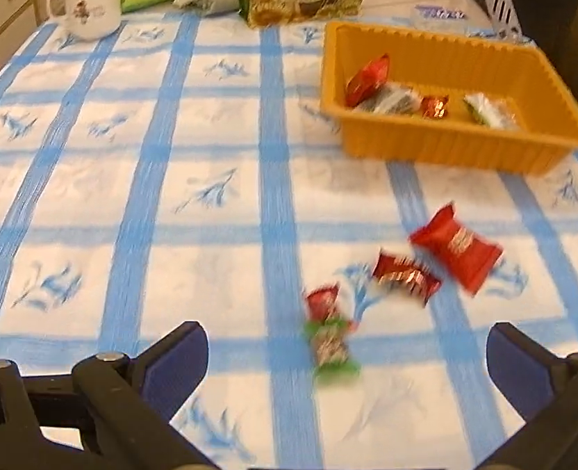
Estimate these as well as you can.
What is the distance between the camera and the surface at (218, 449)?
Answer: 11.6 inches.
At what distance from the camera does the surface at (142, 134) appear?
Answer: 20.1 inches.
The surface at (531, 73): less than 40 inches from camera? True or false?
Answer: True.
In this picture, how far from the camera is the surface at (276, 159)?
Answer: It's about 19.2 inches away.
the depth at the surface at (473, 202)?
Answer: The depth is 18.1 inches.
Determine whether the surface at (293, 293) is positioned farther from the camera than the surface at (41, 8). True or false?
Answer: False.
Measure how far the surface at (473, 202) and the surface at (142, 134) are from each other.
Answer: Close to 13.2 inches.
